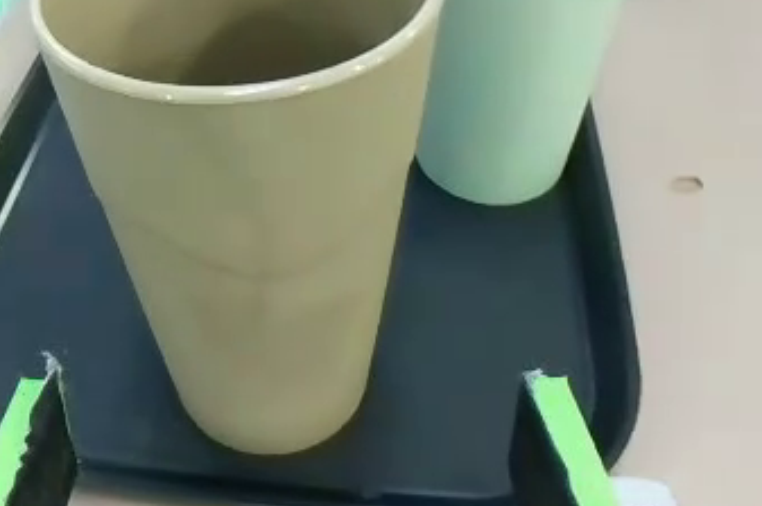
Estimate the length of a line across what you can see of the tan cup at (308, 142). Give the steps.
Actual span ~ 7.2 cm
Edge pixels: (109, 216), (423, 101)
Span in the image = sqrt((423 - 109)**2 + (216 - 101)**2) = 334 px
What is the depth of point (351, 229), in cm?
17.5
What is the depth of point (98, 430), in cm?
26.4
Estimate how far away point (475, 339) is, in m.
0.28
